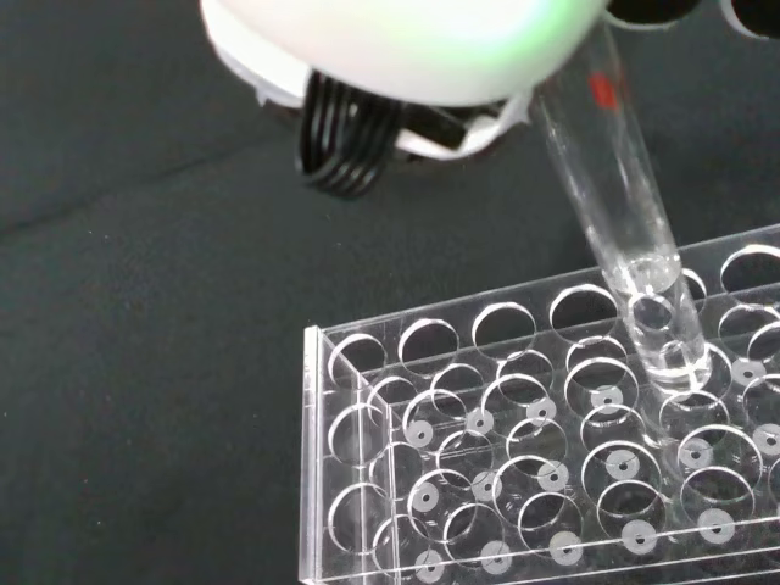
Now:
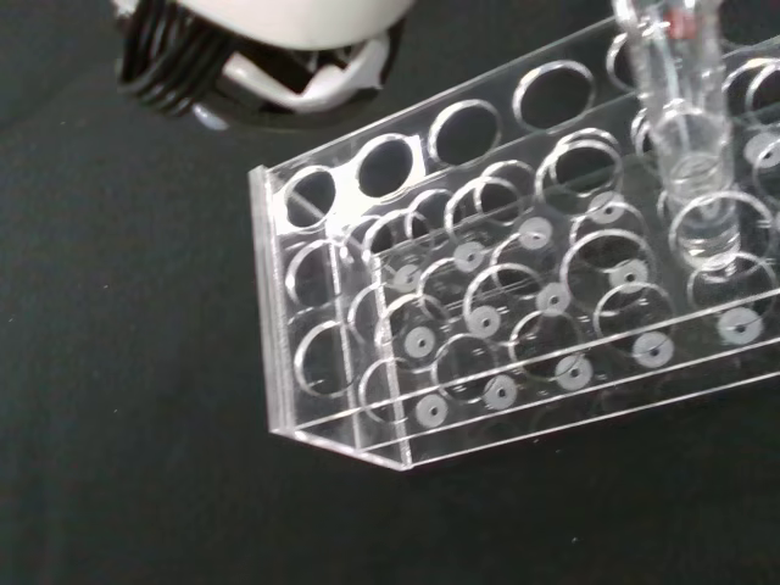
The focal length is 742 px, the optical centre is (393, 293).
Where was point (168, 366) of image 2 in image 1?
[172, 481]
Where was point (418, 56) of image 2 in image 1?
[445, 229]
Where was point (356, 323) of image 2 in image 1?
[374, 476]
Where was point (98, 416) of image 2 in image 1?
[92, 522]
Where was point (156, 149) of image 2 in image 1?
[187, 268]
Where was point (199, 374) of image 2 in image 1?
[202, 495]
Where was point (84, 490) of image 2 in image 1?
out of view
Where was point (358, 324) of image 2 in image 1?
[376, 477]
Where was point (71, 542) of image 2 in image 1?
out of view
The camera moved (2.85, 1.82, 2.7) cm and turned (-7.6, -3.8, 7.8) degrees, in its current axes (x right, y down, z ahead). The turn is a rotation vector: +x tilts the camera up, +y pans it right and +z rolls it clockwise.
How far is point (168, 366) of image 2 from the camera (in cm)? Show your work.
In image 1: (172, 481)
Lens distortion: small
Corrected for the turn = (172, 481) rotated by (7.6, 3.8, -7.8) degrees = (249, 401)
Disparity in x = 249 - 168 = 81 px
Pixels from centre = 249 - 393 = -144 px
Depth = (focal length · move right - pixels from centre · move ahead) / disparity = (742 · 2.85 - (-144) · 2.7) / 81 = (2114.7 - (-388.8)) / 81 = 2503.5 / 81 = 30.9 cm
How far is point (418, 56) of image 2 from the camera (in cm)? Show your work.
In image 1: (445, 229)
Lens distortion: small
Corrected for the turn = (445, 229) rotated by (7.6, 3.8, -7.8) degrees = (480, 117)
Disparity in x = 480 - 418 = 62 px
Pixels from centre = 480 - 393 = 87 px
Depth = (focal length · move right - pixels from centre · move ahead) / disparity = (742 · 2.85 - 87 · 2.7) / 62 = (2114.7 - 234.9) / 62 = 1879.8 / 62 = 30.3 cm
